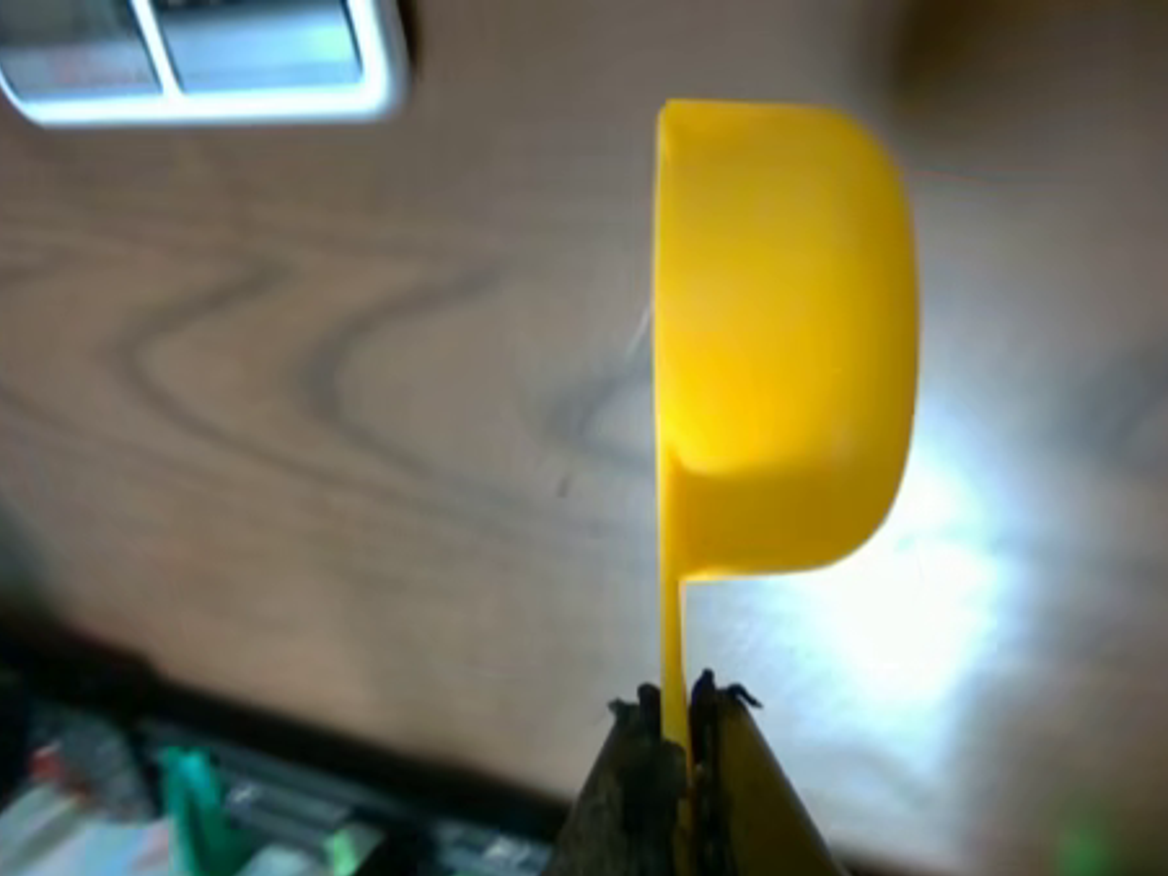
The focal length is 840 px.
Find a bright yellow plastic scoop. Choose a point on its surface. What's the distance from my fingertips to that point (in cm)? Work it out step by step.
Where the fingertips would meet: at (655, 771), depth ≈ 9.5 cm
Bright yellow plastic scoop: at (783, 231), depth ≈ 9.5 cm
Forward = object depth - fingertip depth = 9.5 - 9.5 = 0.0 cm
Right of the fingertips ≈ 1.4 cm
Down from the fingertips ≈ -6.1 cm
Distance = √(forward² + right² + down²) = √(0.0² + 1.4² + (-6.1)²) = 6.3 cm
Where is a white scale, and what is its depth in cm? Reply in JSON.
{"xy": [99, 60], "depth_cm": 24.5}
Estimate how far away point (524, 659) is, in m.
0.300
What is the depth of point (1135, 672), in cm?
21.5
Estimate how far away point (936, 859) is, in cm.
26.4
